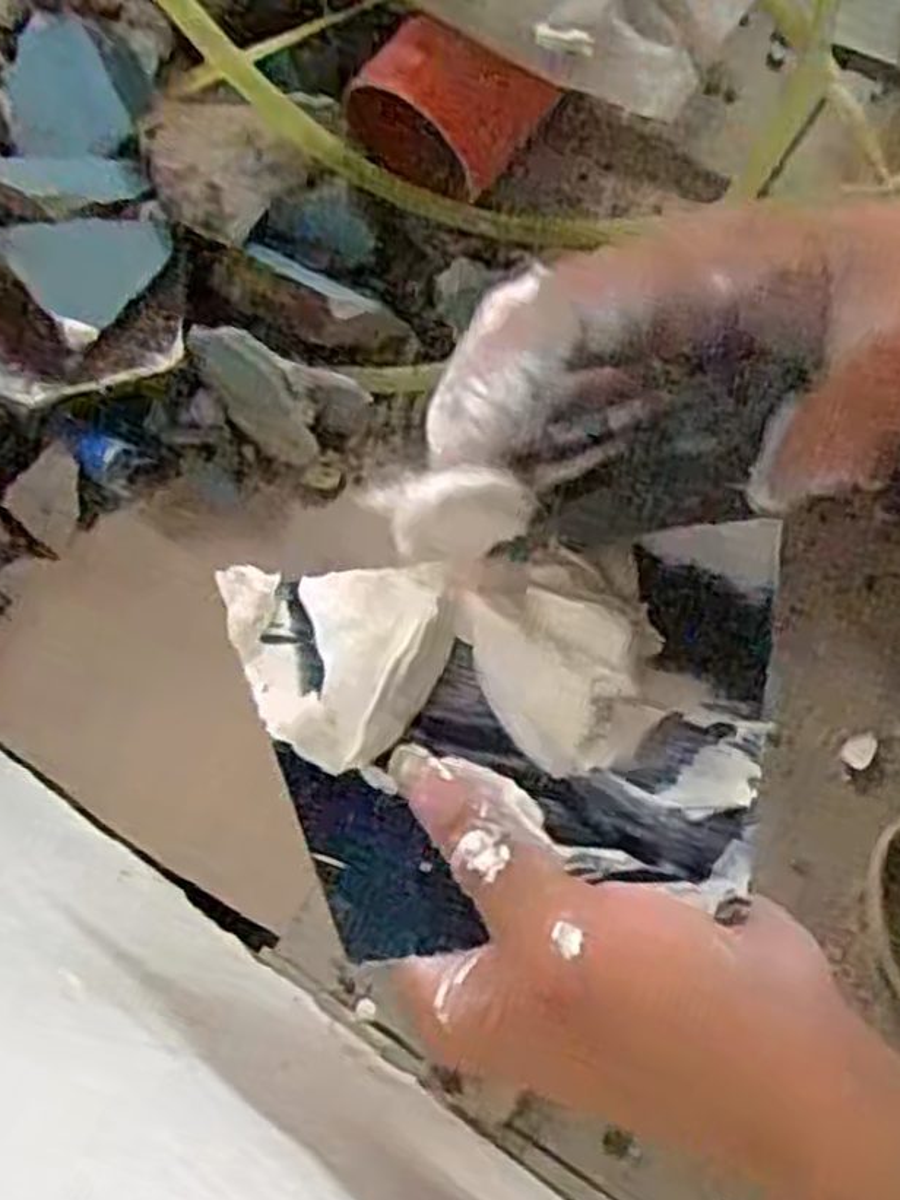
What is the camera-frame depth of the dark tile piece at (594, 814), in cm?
27.5
